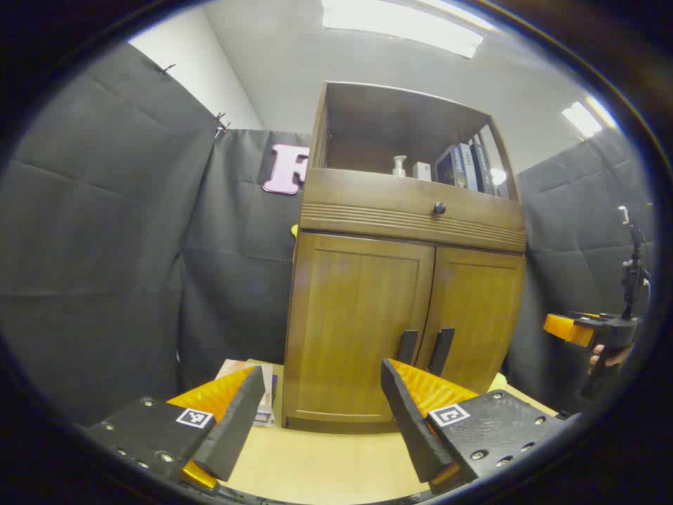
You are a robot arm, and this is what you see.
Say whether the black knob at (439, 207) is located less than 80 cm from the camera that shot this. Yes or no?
yes
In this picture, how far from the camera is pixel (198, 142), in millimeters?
Roughly 951 mm.
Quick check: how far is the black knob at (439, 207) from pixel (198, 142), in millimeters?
About 1284 mm apart.
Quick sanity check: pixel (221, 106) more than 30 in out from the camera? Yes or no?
yes
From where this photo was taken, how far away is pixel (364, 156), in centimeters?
81.8 cm.
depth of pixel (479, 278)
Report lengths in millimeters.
Approximately 386 mm.
